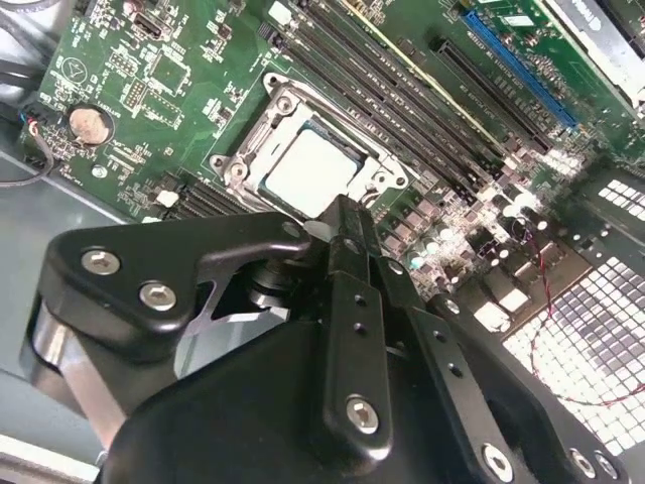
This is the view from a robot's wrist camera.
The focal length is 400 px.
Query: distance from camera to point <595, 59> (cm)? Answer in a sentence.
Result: It's roughly 15.1 cm from the lens.
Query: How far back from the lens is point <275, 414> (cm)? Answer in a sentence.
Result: The depth is 6.4 cm.
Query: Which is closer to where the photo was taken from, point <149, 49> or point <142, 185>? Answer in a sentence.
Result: It's point <149, 49>.
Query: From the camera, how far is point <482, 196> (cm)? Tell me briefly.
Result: Looks like 23.5 cm.
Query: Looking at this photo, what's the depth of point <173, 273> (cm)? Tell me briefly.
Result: Somewhere near 7.7 cm.
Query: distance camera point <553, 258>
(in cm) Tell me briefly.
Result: 26.2 cm, roughly.
